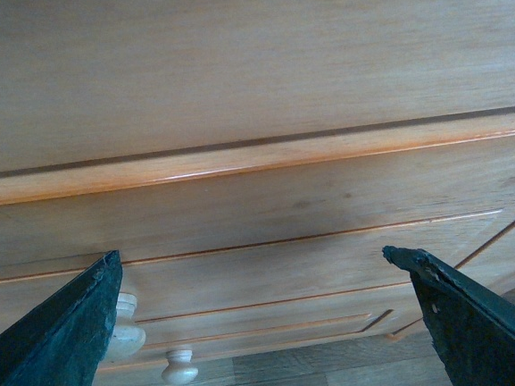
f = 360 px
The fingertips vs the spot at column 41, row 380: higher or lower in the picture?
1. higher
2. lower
1
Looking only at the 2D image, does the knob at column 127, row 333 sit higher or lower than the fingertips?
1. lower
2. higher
1
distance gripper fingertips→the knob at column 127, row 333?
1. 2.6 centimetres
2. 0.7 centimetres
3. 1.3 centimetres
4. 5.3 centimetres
4
